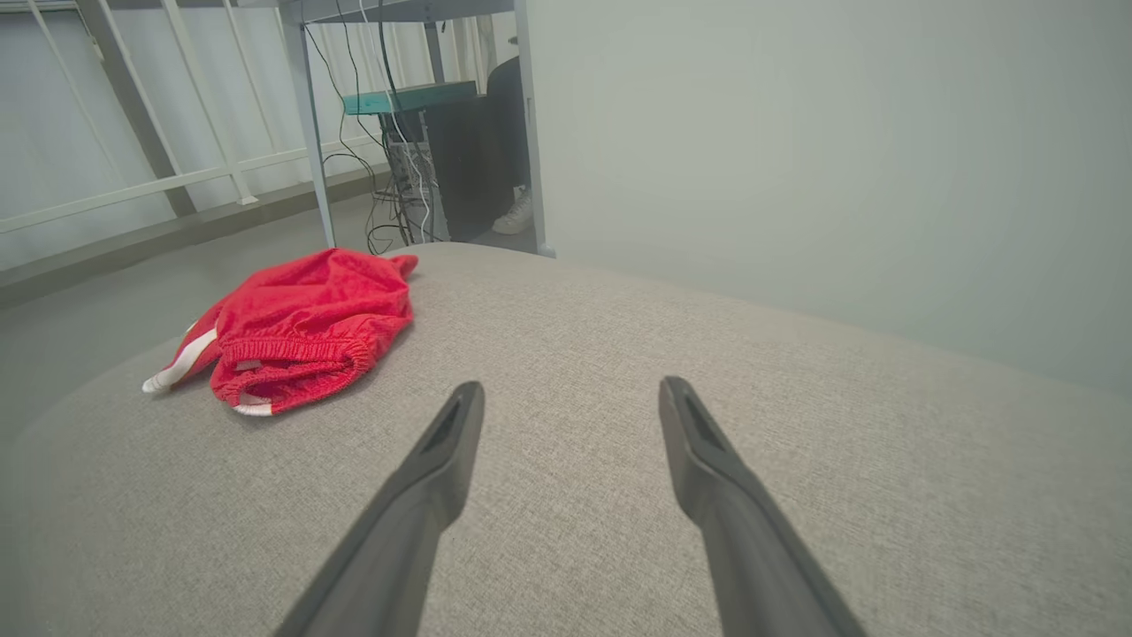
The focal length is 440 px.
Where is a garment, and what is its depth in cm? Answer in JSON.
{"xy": [301, 328], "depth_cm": 31.8}
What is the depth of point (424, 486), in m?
0.077
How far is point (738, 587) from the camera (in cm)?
6.3
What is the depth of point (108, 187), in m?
1.428
